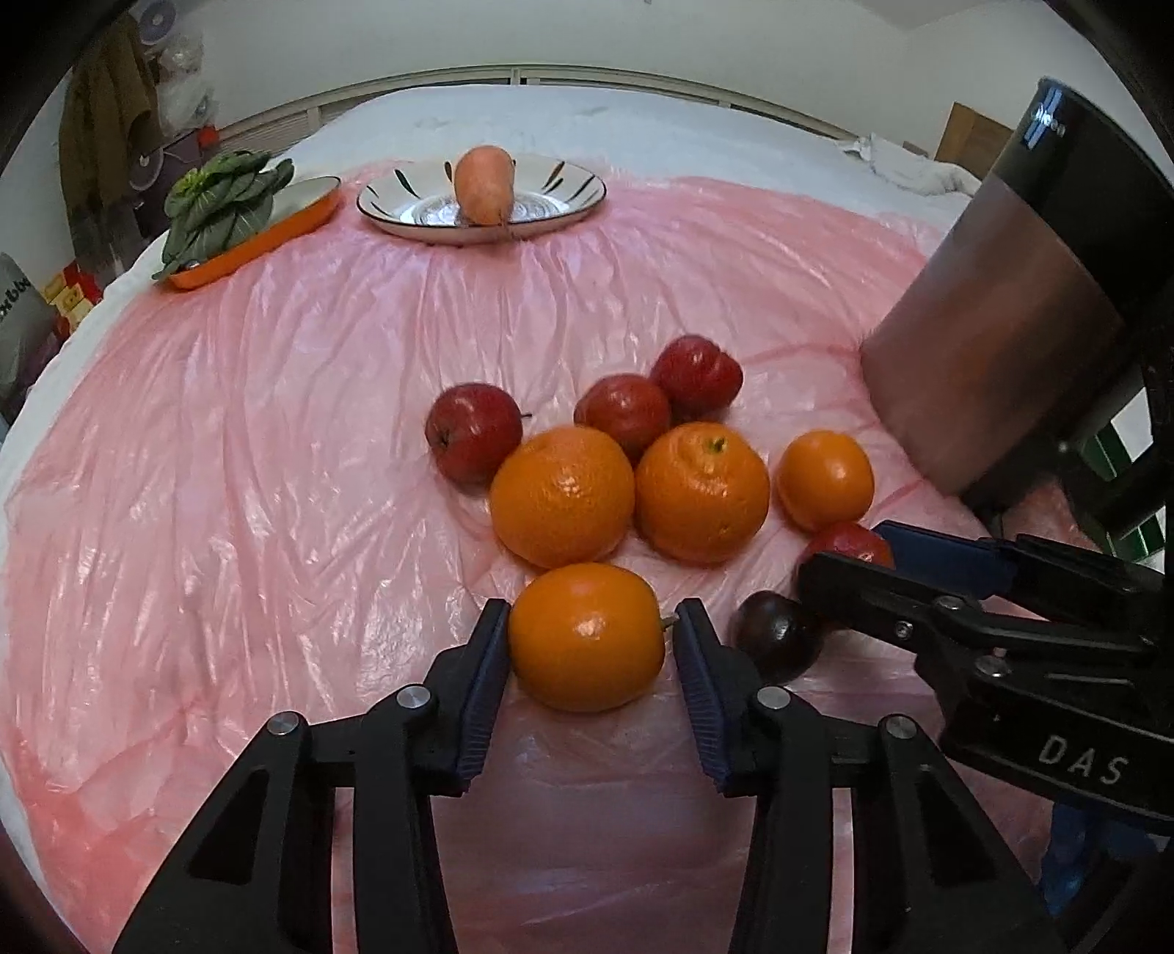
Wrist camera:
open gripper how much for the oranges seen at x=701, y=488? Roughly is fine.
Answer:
0.04 meters
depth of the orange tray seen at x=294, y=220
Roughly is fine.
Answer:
0.23 meters
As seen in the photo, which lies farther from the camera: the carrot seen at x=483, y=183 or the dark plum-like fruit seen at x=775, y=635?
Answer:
the carrot
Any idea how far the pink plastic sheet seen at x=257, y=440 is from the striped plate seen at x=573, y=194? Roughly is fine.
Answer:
0.31 meters
